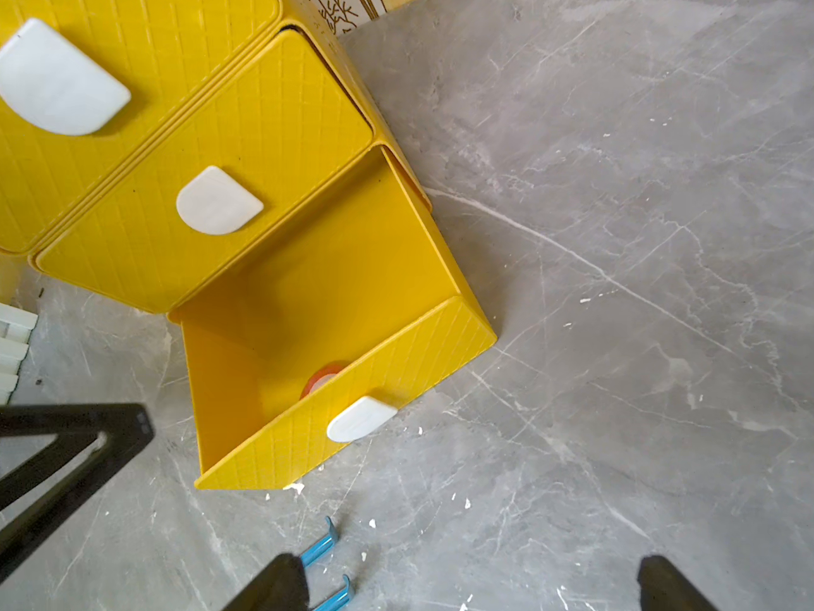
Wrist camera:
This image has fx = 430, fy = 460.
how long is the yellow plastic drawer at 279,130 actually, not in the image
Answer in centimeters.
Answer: Maybe 18.7 cm.
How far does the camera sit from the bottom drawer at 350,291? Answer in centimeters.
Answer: Maybe 32.7 cm.
